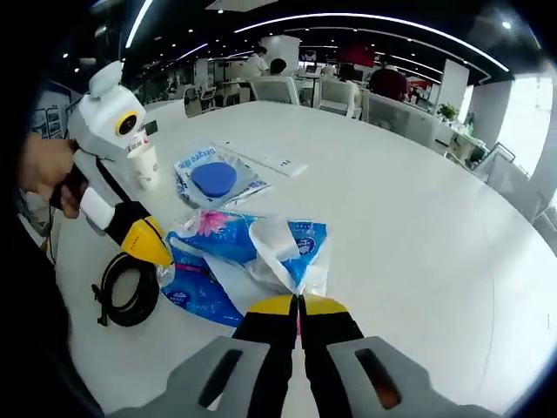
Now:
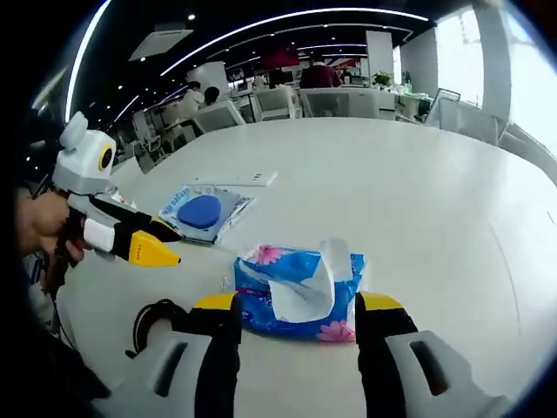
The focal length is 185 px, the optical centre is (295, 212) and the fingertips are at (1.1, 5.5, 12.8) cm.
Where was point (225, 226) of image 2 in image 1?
[229, 204]
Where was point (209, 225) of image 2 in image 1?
[216, 195]
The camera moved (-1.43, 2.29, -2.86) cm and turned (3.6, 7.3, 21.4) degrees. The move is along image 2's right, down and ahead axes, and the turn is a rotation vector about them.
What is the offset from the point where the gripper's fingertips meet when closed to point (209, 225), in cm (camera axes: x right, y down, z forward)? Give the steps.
In image 1: (216, 195)
Lens distortion: too large to triangulate
Depth ~ 28.7 cm
Right of the camera ~ -14.4 cm
Down from the camera ~ 2.1 cm
From the fingertips = (right, down, depth) - fingertips = (-14.4, 2.1, 28.7) - (1.1, 5.5, 12.8) = (-15.5, -3.4, 15.9) cm
Between the fingers? no
